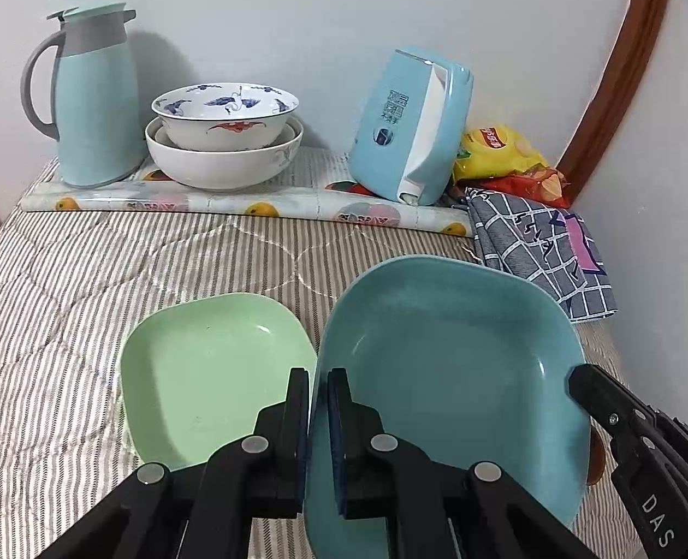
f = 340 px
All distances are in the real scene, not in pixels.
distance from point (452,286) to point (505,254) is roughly 0.264 meters
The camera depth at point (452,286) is 0.155 meters.
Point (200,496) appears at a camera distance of 0.054 meters.
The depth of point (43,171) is 0.342 meters.
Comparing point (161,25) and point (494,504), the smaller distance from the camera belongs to point (494,504).
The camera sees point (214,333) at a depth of 0.254 meters.
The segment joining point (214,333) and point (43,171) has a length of 0.425 meters.
